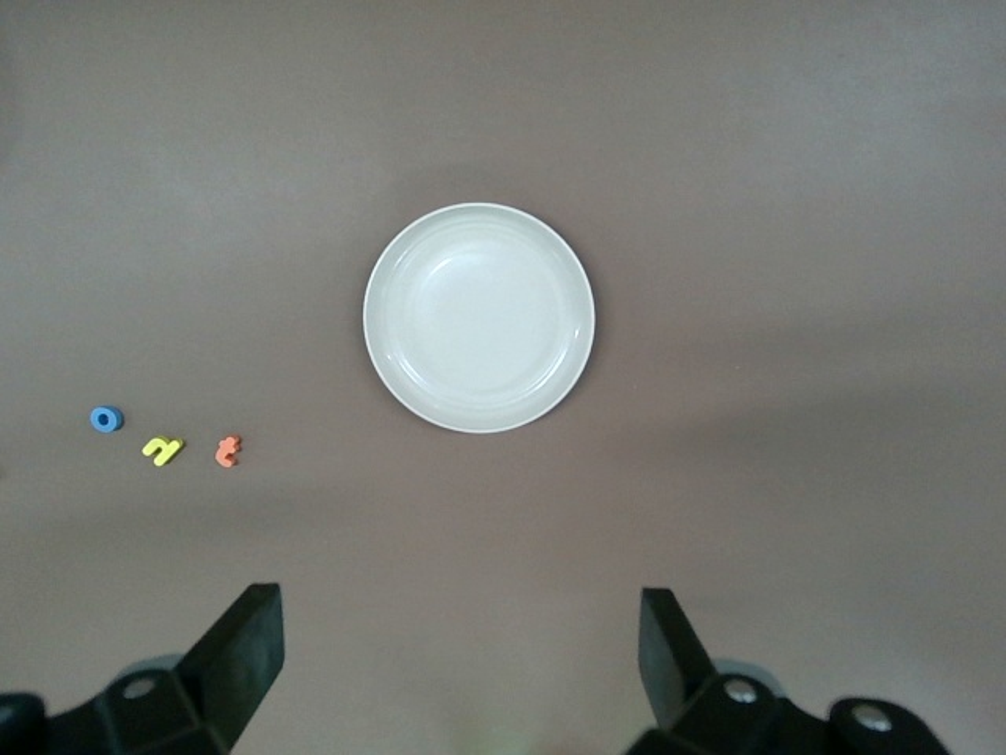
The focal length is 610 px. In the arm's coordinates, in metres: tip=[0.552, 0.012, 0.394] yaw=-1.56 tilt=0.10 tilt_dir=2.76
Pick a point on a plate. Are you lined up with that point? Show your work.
Plate: at (477, 302)
Going straight down, the gripper lands at: (507, 356)
Error right in the image ≈ -0.025 m
Error up in the image ≈ 0.048 m
Image right, in the arm's axes = (cos(yaw), sin(yaw)) = (cos(-1.56), sin(-1.56)) = (0.011, -1.000)
Image up, in the arm's axes = (-sin(yaw), cos(yaw)) = (1.000, 0.011)
Move = error right × image right + error up × image up = -0.025 × (0.011, -1.000) + 0.048 × (1.000, 0.011) = (0.048, 0.026) m
New position = tip + move = (0.552, 0.012) + (0.048, 0.026) = (0.600, 0.038) m
Distance to move = √(0.048² + 0.026²) = 0.055 m
Lined up (within 0.02 m)? 0.055 ≥ 0.02, so no
